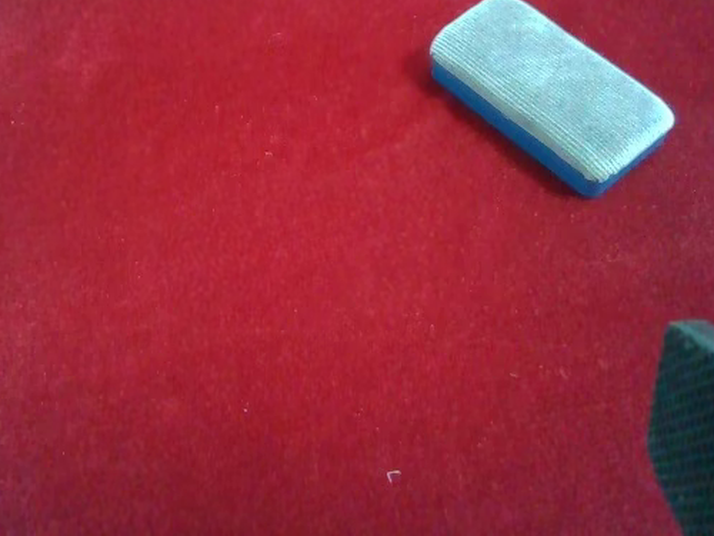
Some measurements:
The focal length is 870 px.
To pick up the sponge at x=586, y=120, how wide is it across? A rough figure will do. roughly 2 inches
